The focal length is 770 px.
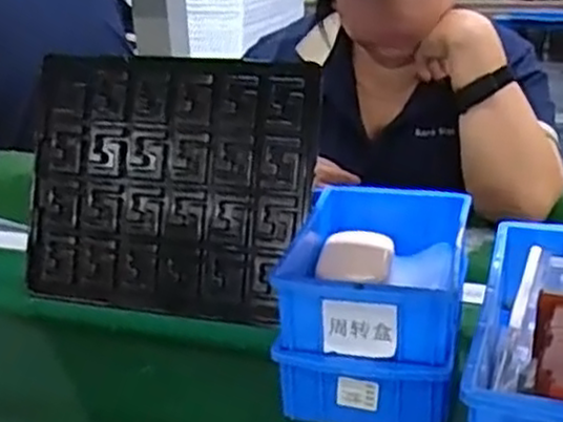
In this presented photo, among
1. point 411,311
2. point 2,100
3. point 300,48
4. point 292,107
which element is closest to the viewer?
point 411,311

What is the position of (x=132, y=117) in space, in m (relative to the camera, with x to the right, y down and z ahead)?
(-0.150, -0.095, 0.787)

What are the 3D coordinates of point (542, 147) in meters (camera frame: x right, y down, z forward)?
(0.291, -0.071, 0.849)

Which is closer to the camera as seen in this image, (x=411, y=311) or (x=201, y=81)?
(x=411, y=311)

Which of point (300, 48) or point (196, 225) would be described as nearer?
point (196, 225)

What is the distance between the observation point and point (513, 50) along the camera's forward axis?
0.97 m

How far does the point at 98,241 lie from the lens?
79.2 centimetres

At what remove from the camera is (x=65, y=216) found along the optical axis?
804 mm

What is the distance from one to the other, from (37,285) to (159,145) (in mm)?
196

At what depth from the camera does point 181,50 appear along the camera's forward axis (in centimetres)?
78.5

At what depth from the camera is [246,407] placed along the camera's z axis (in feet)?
2.47

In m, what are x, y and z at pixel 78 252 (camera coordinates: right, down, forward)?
(-0.207, 0.042, 0.797)

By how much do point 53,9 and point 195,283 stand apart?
881mm

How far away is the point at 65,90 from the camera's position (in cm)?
80.2

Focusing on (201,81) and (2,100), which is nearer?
(201,81)

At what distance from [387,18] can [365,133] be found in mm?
197

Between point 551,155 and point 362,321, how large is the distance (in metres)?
0.42

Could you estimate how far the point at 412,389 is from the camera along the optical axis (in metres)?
0.56

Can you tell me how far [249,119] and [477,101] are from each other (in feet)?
0.95

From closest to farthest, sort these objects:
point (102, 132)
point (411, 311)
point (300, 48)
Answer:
1. point (411, 311)
2. point (102, 132)
3. point (300, 48)

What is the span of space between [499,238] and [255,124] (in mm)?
251

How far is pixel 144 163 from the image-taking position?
777 millimetres

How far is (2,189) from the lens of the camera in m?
1.22
